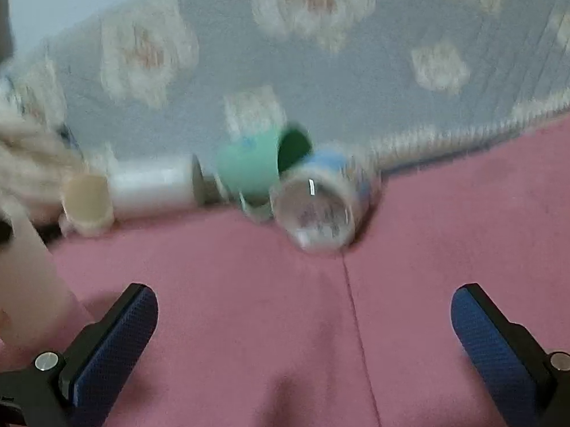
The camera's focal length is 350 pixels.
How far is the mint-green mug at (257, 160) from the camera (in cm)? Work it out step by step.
Real size ~ 10.2 cm
Endpoints: (233, 202), (279, 126)
Apparent size = sqrt((279 - 233)**2 + (202 - 126)**2) = 89 px
Depth = focal length * real size / apparent size = 350 * 10.2 / 89 = 40.1 cm
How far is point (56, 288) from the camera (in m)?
0.16
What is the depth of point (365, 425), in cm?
15.1
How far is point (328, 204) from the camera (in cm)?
31.1
